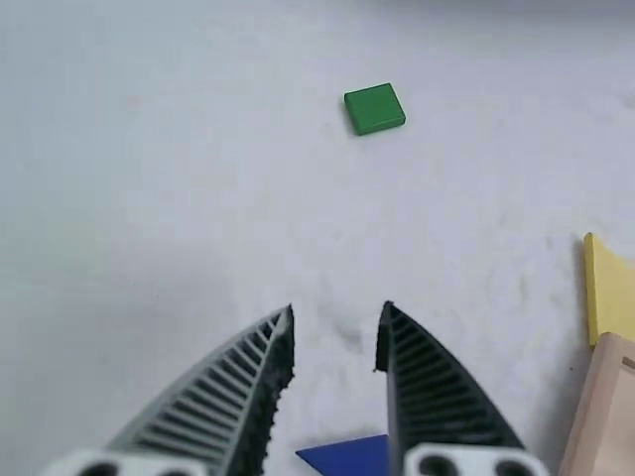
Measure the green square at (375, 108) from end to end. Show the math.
True size ≈ 3.6 cm
Endpoints: (349, 115), (398, 103)
Size in pixels = √((398 - 349)² + (115 - 103)²) = 50 px
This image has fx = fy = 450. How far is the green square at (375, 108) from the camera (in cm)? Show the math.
Depth = focal length · true size / size in pixels = 450 · 3.6 / 50 = 32.4 cm
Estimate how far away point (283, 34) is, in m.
0.364
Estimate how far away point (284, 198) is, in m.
0.295
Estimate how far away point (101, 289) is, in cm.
27.5
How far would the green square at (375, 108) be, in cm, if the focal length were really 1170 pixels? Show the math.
Depth = focal length · true size / size in pixels = 1170 · 3.6 / 50 = 84.2 cm
